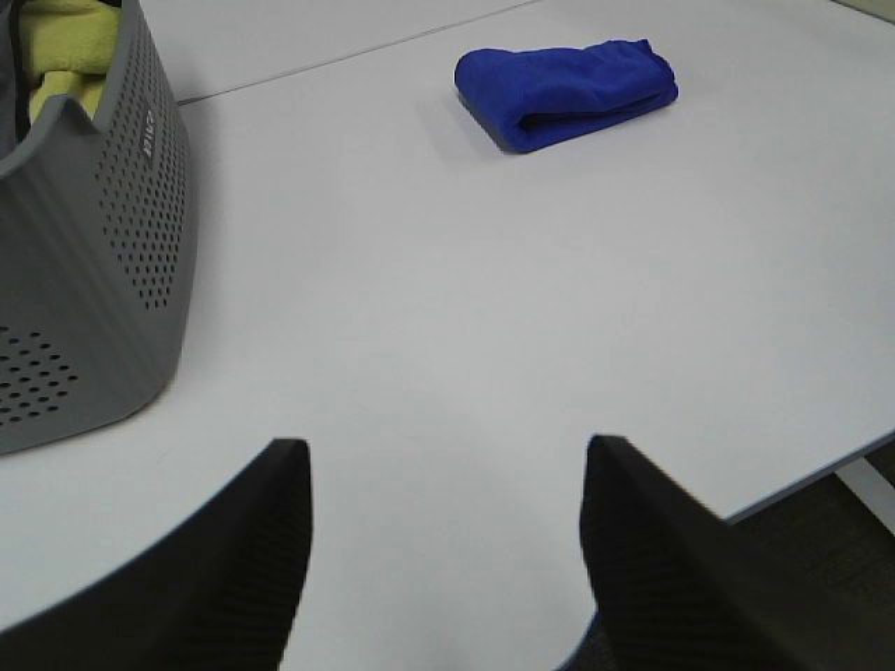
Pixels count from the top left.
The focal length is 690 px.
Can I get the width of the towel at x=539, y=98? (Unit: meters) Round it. 0.08
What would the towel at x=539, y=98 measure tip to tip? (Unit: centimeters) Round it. 18
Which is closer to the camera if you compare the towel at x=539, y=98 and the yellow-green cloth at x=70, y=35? yellow-green cloth
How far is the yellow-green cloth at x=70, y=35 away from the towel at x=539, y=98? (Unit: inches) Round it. 13
